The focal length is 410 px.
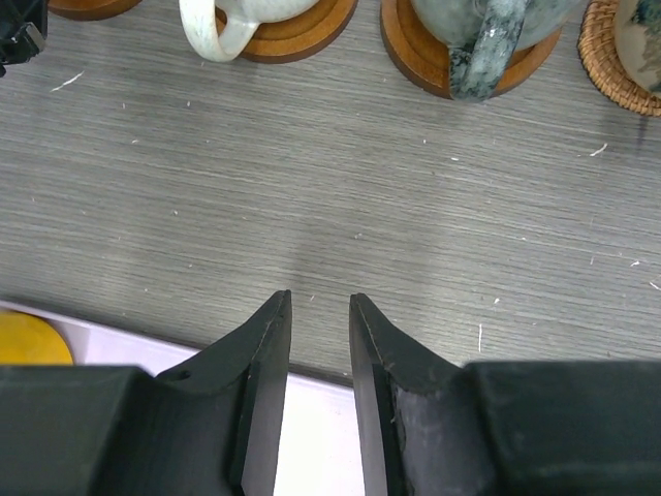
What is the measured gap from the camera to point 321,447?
0.248 meters

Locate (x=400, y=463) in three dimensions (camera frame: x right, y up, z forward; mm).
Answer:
(12, -33, 63)

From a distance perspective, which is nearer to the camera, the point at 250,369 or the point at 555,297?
the point at 250,369

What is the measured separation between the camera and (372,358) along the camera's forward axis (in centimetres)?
8.6

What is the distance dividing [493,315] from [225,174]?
18.8 cm

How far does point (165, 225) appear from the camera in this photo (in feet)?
0.848

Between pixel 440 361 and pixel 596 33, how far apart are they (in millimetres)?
262

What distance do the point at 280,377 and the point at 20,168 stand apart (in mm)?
256

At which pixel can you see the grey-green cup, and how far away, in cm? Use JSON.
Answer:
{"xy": [485, 52], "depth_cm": 16.9}

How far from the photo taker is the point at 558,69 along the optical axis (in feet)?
0.819

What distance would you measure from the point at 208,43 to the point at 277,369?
160 millimetres

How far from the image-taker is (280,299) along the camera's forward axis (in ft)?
0.443

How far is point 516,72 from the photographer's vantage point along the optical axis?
0.783ft

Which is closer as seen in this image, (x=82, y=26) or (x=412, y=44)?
(x=412, y=44)

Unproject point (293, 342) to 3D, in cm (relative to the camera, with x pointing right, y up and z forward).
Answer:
(-1.9, -5.6, 25.3)

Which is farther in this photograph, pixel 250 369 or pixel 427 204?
pixel 427 204

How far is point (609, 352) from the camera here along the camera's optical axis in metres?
0.243

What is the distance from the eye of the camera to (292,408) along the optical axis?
0.819ft
